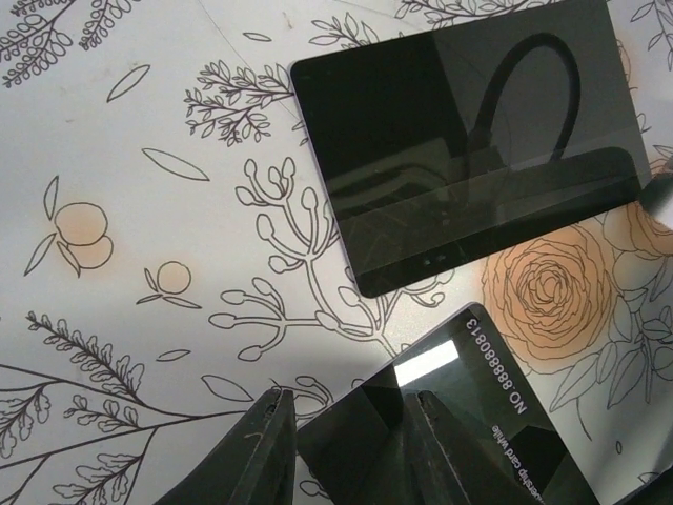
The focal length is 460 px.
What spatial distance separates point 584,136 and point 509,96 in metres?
0.023

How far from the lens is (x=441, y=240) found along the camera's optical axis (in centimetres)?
10.5

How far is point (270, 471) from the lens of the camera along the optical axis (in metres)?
0.078

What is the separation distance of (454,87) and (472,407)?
0.076 meters

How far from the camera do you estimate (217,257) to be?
0.095 meters

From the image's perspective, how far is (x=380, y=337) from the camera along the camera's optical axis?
0.338 ft

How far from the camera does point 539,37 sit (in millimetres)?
111

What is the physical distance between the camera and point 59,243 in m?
0.089

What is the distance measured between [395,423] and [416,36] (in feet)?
0.291

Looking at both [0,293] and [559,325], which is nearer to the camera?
[0,293]

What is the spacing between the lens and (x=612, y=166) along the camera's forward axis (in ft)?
0.379

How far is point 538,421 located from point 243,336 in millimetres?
76

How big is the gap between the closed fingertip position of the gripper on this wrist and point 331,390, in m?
0.008

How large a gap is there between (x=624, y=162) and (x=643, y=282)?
3.2 centimetres

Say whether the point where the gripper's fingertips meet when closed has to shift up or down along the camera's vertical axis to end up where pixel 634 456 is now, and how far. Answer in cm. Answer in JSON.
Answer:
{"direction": "down", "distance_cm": 2.0}

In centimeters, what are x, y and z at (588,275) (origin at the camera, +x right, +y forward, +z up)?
(6.4, 11.5, -0.6)

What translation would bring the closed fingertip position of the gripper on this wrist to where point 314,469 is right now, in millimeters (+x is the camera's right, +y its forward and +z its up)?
(-8, 4, -13)

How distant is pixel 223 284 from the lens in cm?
9.6

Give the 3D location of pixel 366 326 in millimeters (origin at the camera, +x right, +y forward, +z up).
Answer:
(7, 102, -17)

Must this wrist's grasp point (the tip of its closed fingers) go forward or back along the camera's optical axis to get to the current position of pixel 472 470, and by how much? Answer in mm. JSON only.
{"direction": "back", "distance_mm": 34}

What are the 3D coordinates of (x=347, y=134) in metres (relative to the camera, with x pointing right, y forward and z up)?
(0.002, 0.101, 0.026)

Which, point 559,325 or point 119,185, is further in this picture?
point 559,325

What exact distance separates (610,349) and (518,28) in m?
0.085

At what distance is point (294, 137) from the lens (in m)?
0.099
